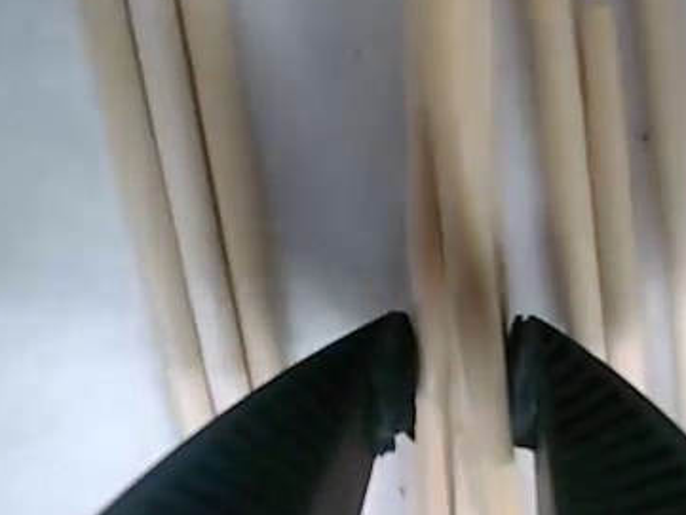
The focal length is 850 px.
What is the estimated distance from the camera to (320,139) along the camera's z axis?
0.429 ft

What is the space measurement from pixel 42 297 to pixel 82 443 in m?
0.03

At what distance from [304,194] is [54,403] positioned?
5.4 centimetres

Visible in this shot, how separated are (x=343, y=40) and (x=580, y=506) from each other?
7.0cm

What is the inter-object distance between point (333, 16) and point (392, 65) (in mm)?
11

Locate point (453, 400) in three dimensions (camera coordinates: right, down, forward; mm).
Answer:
(17, 22, 135)

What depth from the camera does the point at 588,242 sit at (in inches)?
5.26

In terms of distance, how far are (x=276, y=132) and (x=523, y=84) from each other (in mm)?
38

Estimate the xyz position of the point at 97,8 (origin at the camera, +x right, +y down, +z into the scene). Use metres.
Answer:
(-0.034, -0.035, 0.122)

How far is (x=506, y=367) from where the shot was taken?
130mm

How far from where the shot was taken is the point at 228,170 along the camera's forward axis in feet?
0.43

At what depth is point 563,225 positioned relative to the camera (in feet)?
0.44

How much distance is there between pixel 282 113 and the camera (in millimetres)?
129

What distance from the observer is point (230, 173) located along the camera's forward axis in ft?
0.43

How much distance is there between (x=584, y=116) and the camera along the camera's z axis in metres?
0.13

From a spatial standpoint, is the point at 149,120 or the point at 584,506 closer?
the point at 584,506

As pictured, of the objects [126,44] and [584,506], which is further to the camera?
[126,44]

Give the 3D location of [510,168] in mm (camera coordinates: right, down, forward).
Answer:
(25, -14, 129)

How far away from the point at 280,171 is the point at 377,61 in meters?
0.02

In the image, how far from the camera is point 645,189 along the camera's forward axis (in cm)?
13.3
